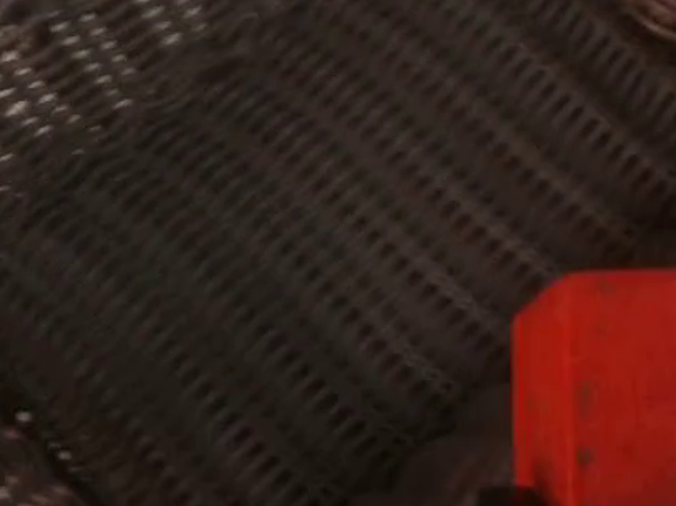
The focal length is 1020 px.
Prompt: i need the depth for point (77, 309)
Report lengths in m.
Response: The camera is 0.294 m from point (77, 309).

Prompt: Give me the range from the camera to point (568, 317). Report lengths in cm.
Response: Around 9.6 cm.

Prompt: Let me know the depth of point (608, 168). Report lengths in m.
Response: 0.307 m from the camera.

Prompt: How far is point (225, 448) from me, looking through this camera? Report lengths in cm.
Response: That's 28.2 cm.

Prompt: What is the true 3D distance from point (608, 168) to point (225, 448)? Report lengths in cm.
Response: roughly 14.1 cm

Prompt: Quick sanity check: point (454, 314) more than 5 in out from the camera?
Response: Yes.

